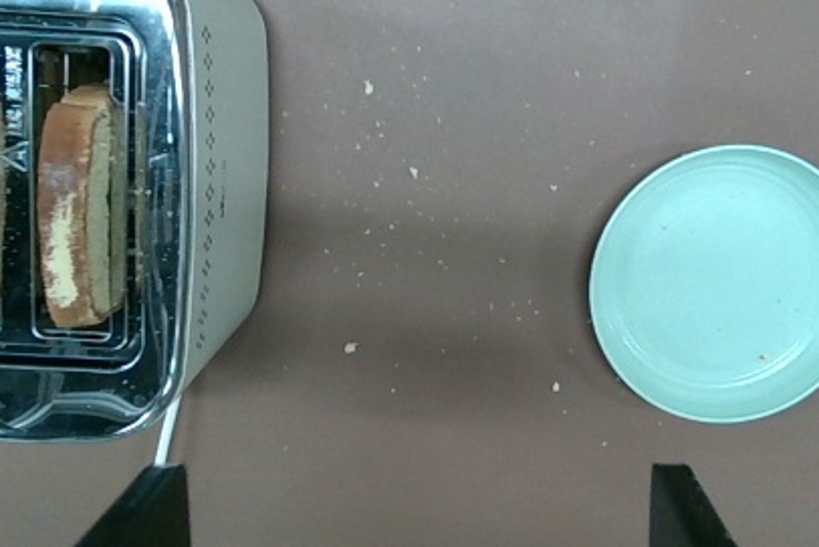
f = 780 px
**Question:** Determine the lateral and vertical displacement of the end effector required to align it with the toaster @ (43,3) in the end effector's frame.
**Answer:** 7.1 in to the left, 5.0 in up

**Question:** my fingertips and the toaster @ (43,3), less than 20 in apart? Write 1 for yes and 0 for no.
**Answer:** 1

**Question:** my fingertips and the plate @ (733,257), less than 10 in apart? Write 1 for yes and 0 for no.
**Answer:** 0

